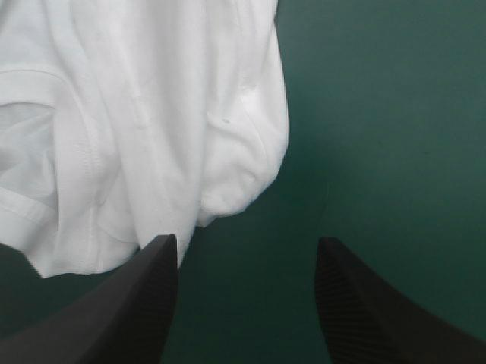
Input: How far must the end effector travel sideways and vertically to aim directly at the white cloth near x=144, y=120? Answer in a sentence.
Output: Move 6 cm to the left and 2 cm up.
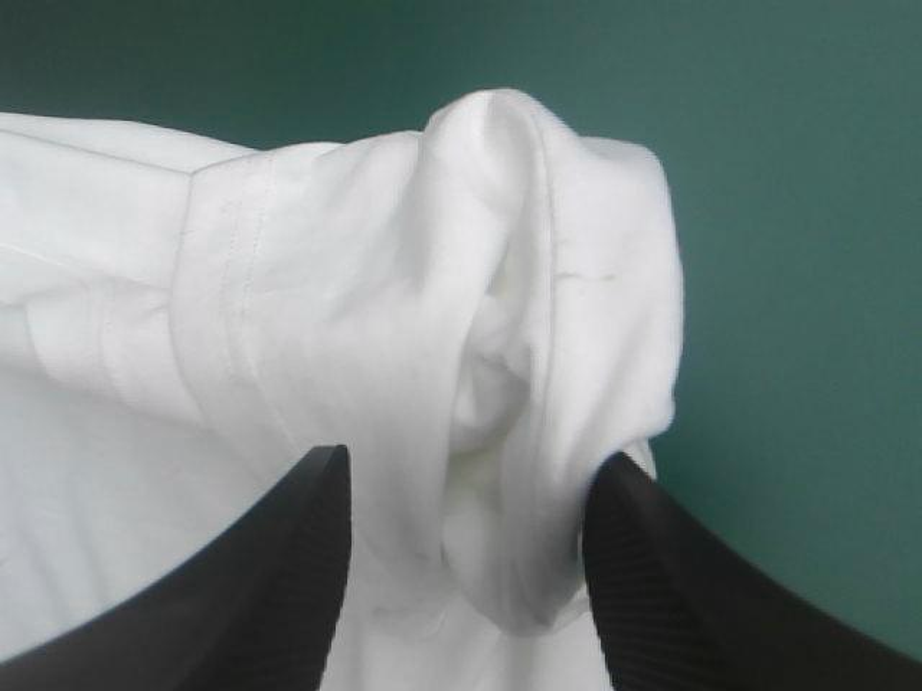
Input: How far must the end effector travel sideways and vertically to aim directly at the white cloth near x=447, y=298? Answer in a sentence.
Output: Move 0 cm to the left and 3 cm up.
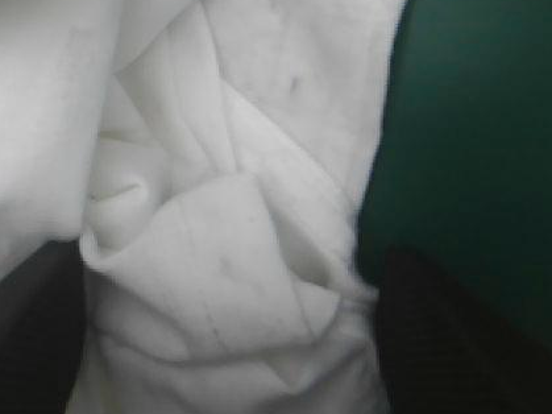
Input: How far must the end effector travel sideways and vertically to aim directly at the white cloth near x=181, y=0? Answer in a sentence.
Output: Move 1 cm to the left and 5 cm up.
